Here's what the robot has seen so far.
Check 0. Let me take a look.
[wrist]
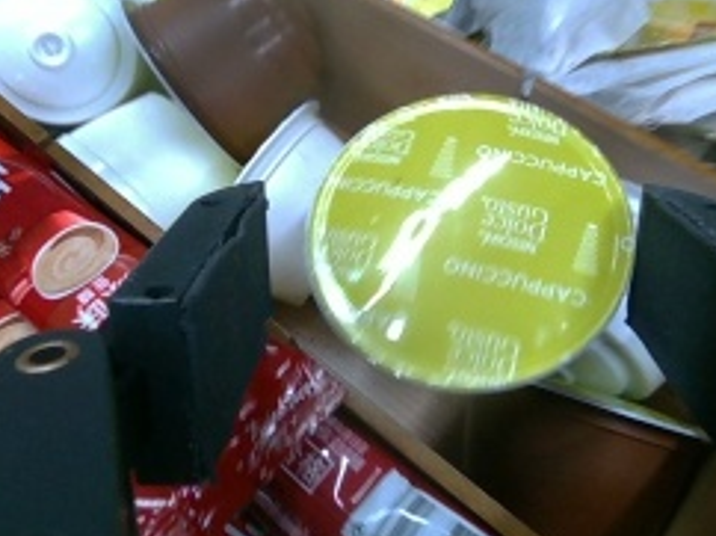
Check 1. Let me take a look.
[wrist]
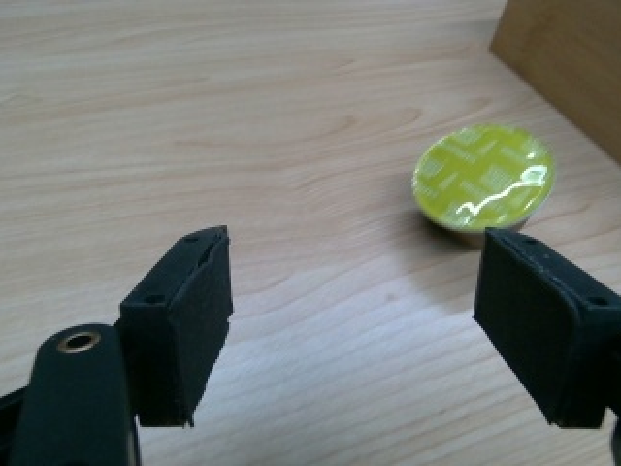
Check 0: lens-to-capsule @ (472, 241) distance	0.103 meters
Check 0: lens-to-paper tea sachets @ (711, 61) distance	0.128 meters
